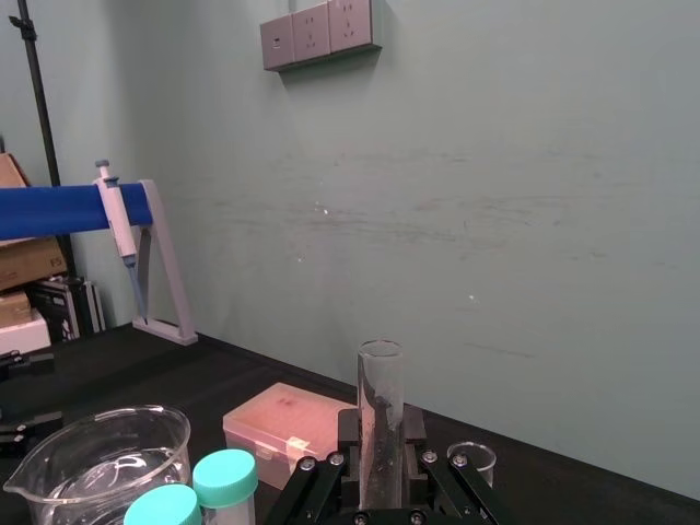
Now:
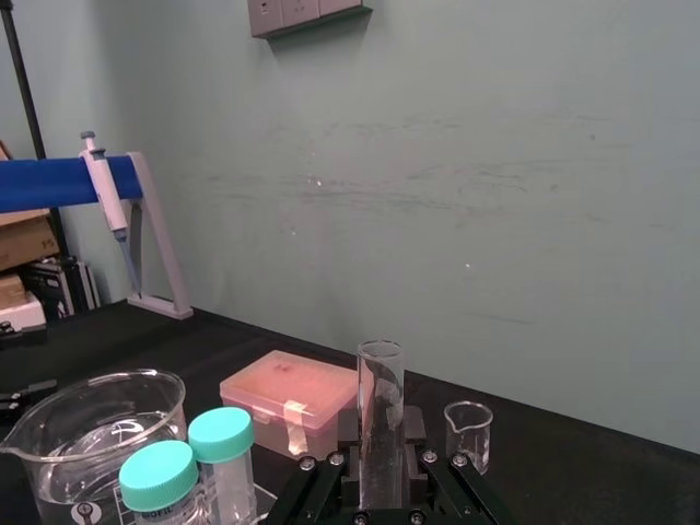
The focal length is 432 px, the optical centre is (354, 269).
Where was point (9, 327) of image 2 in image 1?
[17, 356]
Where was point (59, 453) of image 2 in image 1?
[62, 490]
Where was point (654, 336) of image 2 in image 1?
[660, 374]
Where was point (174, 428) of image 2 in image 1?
[178, 465]
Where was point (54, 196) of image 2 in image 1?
[66, 223]
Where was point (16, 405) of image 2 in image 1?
[22, 437]
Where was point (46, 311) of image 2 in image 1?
[50, 329]
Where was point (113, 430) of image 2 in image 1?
[116, 464]
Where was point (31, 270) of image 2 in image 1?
[38, 288]
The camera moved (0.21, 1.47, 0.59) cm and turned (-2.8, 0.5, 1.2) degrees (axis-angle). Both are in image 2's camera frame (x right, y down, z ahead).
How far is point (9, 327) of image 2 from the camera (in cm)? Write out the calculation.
In image 1: (17, 356)
Lens distortion: small
Without the rotation = (17, 356) rotated by (2.8, -0.5, -1.2) degrees = (16, 342)
Shift in y = 342 − 327 = 15 px
Pixels from centre = 342 − 269 = 73 px
Depth = (focal length × move down − pixels from centre × move ahead) / shift = (432 × 1.47 − 73 × 0.59) / 15 = (635.04 − 43.07) / 15 = 591.97 / 15 = 39.5 cm
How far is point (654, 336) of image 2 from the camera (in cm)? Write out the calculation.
In image 1: (660, 374)
Lens distortion: small
Without the rotation = (660, 374) rotated by (2.8, -0.5, -1.2) degrees = (653, 345)
Shift in y = 345 − 336 = 9 px, too small to triangulate
Depth by eye ≈ 61.1 cm
